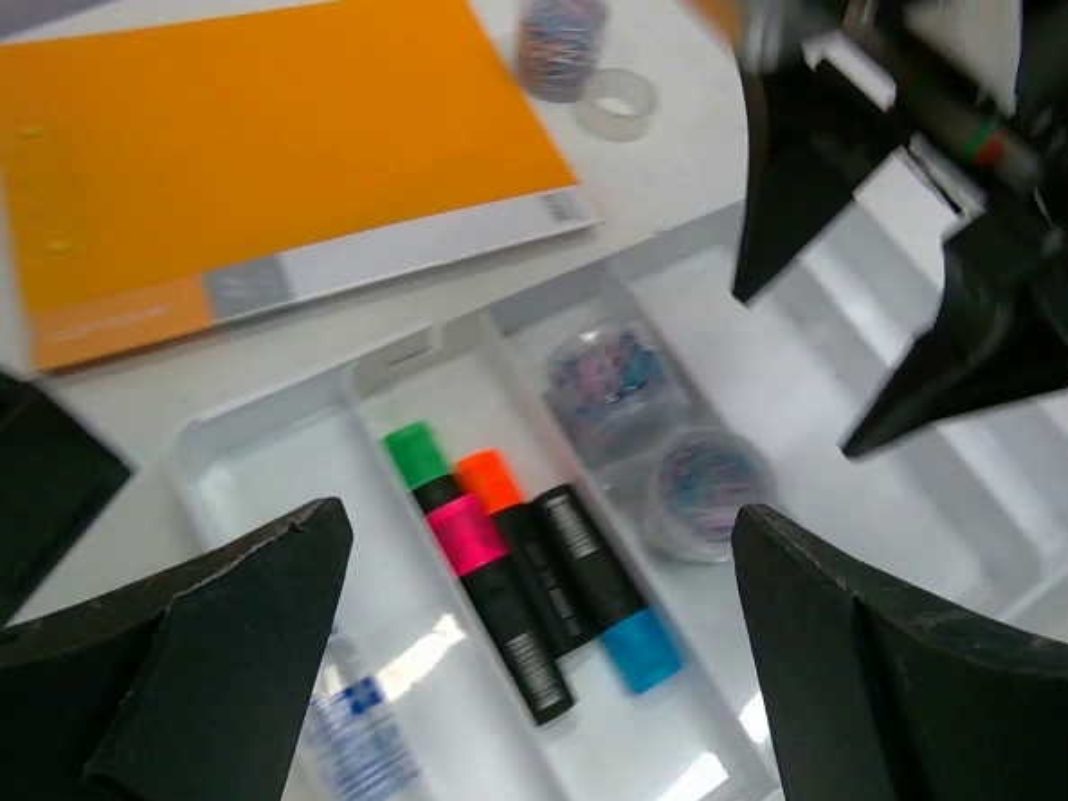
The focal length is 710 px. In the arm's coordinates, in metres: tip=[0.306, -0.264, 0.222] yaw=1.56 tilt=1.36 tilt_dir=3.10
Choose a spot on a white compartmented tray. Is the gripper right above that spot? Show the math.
White compartmented tray: at (982, 512)
Going straight down, the gripper lands at: (484, 661)
Offset right in the image: about 0.278 m
Offset up in the image: about 0.094 m
Image right, in the arm's axes = (cos(yaw), sin(yaw)) = (cos(1.56), sin(1.56)) = (0.011, 1.000)
Image up, in the arm's axes = (-sin(yaw), cos(yaw)) = (-1.000, 0.011)
Move = offset right * image right + offset up * image up = 0.278 * (0.011, 1.000) + 0.094 * (-1.000, 0.011) = (-0.091, 0.279) m
Goal = tip + move = (0.306, -0.264) + (-0.091, 0.279) = (0.215, 0.015) m
Distance to move = sqrt((-0.091)^2 + 0.279^2) = 0.293 m
Lined up (within 0.02 m)? 0.293 >= 0.02, so no
